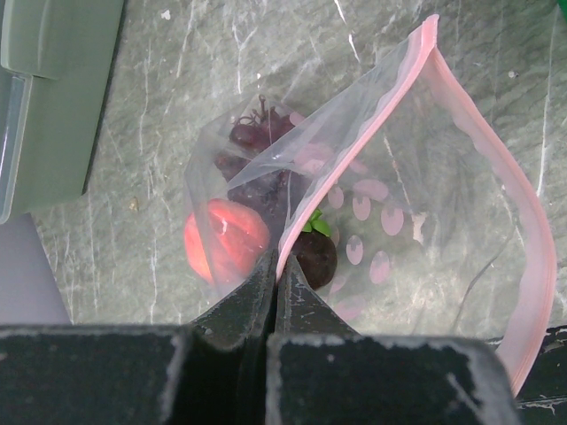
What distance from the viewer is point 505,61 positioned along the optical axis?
12.48 inches

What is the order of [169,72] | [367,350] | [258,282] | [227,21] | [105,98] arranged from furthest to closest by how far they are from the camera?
[105,98] → [169,72] → [227,21] → [258,282] → [367,350]

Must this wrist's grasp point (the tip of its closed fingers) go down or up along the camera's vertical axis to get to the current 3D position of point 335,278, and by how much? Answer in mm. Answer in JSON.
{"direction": "down", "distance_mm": 51}

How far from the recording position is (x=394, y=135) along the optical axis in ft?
1.179

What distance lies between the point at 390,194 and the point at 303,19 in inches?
7.58

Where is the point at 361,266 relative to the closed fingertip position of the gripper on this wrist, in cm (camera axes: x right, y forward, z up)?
(8.0, 23.9, -3.6)

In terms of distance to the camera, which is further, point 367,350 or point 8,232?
point 8,232

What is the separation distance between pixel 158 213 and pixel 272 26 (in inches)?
10.01

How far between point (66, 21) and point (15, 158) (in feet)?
0.476

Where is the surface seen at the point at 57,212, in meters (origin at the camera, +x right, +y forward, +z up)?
(-0.316, 0.543, -0.001)

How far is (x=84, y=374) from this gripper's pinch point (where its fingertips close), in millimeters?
118

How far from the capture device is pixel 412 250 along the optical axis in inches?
14.45

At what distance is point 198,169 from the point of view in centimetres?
42.6

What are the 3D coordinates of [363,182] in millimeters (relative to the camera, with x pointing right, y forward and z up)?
(80, 376, 29)

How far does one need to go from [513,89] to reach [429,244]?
153 mm

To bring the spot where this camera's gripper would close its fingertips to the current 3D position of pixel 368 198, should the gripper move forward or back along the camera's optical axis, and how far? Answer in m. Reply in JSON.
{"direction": "forward", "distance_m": 0.227}

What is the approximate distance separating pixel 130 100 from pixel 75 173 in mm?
116

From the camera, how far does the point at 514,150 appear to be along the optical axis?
1.059 feet

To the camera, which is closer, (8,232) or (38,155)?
(38,155)

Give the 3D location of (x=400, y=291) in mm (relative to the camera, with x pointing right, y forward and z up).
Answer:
(117, 377, -79)

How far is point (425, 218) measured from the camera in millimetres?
359

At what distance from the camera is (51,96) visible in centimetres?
40.2

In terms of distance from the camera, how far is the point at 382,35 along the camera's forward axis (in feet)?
1.155

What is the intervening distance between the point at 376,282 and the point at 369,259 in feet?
0.078

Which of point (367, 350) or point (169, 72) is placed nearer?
point (367, 350)

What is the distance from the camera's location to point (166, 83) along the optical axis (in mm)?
447

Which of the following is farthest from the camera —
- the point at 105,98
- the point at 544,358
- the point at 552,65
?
the point at 105,98
